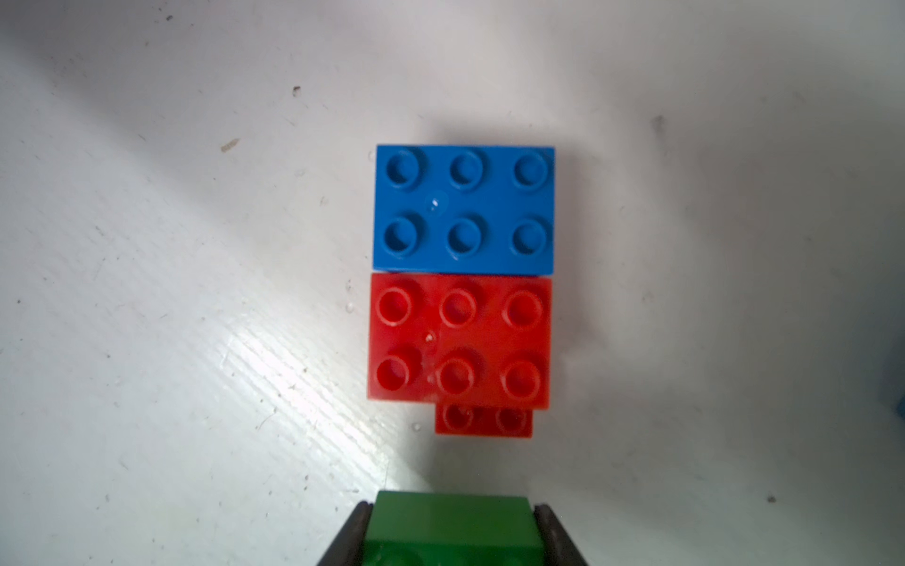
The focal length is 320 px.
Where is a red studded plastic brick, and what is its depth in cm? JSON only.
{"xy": [460, 331], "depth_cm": 8.7}
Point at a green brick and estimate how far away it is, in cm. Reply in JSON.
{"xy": [425, 529], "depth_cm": 7.4}
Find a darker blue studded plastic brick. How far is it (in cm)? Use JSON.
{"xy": [463, 207], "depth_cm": 8.6}
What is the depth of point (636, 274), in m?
0.11
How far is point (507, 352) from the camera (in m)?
0.09
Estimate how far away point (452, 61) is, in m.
0.10
